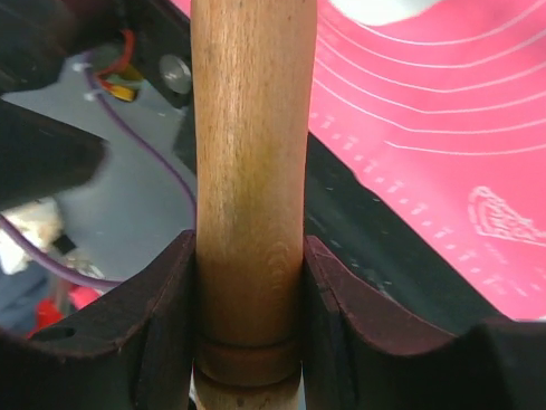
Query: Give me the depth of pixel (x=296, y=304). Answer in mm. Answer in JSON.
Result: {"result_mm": 122}
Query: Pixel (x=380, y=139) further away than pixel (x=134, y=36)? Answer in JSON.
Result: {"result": false}
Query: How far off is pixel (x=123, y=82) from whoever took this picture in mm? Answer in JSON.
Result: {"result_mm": 408}
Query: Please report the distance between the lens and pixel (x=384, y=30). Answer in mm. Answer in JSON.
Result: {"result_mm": 245}
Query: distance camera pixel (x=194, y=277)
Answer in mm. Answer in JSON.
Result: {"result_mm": 126}
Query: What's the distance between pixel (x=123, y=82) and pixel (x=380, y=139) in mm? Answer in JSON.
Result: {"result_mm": 237}
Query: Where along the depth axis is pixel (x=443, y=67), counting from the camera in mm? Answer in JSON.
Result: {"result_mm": 238}
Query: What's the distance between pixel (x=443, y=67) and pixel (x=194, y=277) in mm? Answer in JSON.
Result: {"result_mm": 176}
